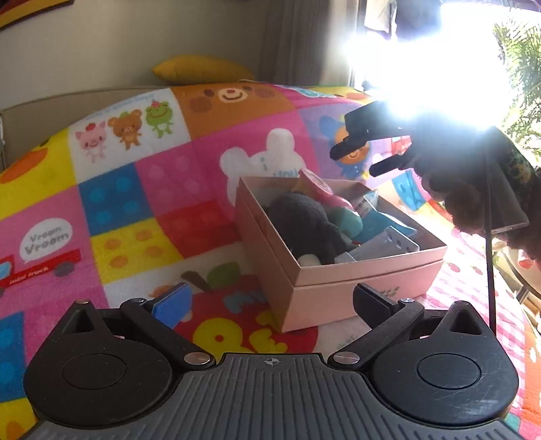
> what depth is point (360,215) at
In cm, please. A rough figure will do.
Maybe 31 centimeters.
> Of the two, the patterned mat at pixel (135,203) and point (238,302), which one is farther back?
That's the patterned mat at pixel (135,203).
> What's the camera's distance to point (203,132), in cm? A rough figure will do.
Maybe 38 centimeters.
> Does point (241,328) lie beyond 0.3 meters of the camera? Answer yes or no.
no
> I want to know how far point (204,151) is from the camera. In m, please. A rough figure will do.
Depth: 0.38 meters.
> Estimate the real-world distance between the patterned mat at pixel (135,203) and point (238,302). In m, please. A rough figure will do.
They're about 0.22 meters apart.
